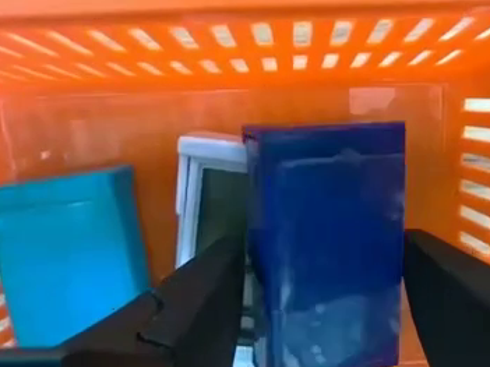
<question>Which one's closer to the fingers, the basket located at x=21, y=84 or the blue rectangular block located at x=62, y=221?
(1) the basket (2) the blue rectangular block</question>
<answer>2</answer>
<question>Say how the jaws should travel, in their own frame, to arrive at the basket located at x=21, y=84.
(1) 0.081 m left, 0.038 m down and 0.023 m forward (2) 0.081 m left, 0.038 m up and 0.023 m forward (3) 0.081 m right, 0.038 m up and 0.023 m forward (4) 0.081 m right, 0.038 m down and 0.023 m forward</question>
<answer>2</answer>
